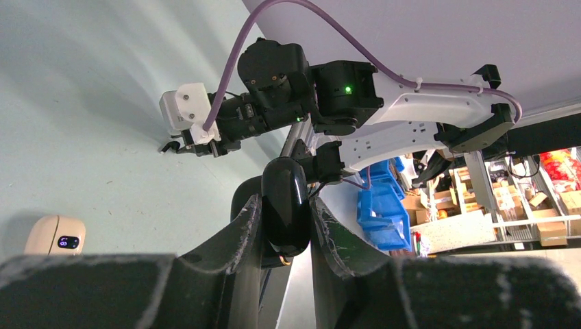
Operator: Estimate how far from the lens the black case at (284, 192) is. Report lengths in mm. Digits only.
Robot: 141
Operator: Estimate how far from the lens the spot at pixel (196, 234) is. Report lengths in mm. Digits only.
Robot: 452
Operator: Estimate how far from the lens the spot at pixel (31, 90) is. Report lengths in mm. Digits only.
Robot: 319
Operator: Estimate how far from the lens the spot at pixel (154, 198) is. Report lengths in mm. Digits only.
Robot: 409
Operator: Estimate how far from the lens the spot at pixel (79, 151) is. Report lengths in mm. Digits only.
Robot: 344
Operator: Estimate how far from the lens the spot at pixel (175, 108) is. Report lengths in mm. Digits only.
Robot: 293
